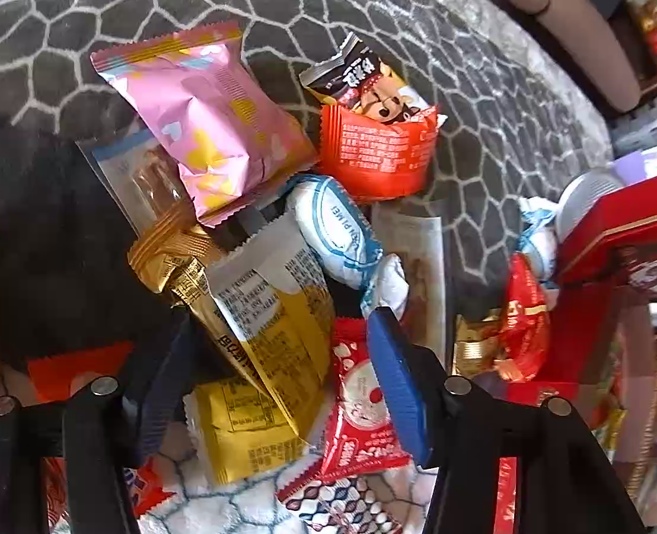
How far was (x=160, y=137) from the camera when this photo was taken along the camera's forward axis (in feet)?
0.366

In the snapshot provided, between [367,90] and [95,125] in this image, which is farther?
[367,90]

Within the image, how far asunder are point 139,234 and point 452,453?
124 mm

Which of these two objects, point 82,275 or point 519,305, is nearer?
point 82,275

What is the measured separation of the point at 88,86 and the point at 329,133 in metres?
0.112

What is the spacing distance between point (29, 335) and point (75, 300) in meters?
0.025

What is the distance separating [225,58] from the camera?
11.8 centimetres

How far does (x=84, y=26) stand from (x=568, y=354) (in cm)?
34.6

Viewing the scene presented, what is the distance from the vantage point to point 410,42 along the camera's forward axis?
0.221 metres

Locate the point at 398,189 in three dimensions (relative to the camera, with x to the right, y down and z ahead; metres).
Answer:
(0.033, -0.035, 0.165)

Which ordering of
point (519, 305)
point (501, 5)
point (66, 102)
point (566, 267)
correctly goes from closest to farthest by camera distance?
point (66, 102) < point (519, 305) < point (566, 267) < point (501, 5)

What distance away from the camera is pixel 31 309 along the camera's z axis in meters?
0.104

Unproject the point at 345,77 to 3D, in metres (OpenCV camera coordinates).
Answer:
(0.011, -0.095, 0.167)

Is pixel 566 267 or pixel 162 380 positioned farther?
pixel 566 267

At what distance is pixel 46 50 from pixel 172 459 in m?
0.192

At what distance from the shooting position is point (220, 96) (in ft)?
0.366

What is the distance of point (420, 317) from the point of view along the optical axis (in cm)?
17.8

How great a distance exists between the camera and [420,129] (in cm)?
15.4

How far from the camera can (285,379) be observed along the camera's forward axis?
11.9 centimetres

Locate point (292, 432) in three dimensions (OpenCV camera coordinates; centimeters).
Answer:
(-1.2, 6.5, 13.2)

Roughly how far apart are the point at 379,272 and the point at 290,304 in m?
0.052

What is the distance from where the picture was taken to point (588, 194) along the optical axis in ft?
0.803

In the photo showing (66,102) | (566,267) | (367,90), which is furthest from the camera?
(566,267)
